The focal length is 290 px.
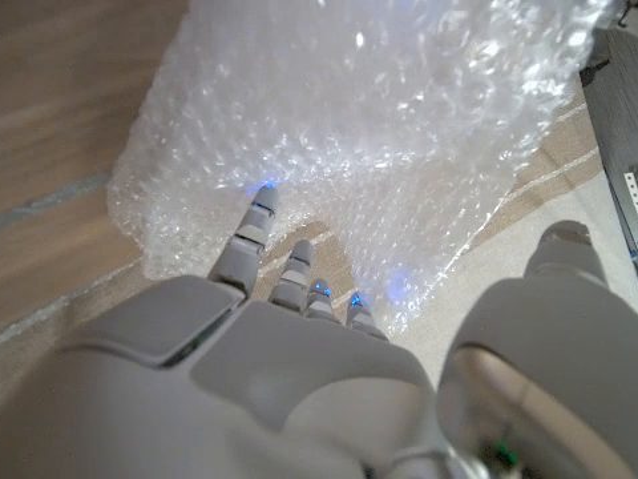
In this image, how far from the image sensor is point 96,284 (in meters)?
0.46

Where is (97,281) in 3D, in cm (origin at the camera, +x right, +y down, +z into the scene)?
(-30.8, 5.6, 46.3)

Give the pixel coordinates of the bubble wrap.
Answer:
(366, 120)

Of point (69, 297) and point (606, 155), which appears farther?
point (606, 155)

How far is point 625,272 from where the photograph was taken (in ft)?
2.28

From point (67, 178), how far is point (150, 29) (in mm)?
116

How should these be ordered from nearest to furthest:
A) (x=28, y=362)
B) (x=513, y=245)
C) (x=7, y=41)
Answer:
1. (x=7, y=41)
2. (x=28, y=362)
3. (x=513, y=245)

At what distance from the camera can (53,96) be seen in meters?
0.14

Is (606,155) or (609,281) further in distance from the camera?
(606,155)

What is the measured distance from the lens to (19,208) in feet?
0.67

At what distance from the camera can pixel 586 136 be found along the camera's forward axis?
0.69 metres

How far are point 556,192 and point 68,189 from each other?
0.86m

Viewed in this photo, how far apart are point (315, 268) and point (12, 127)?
412 millimetres

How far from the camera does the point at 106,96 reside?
0.500 ft

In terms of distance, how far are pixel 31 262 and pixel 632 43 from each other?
2222 mm

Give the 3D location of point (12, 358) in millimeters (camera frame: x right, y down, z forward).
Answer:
(-394, 145, 439)

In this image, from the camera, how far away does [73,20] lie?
0.374 feet

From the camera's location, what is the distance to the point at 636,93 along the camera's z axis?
4.298 feet
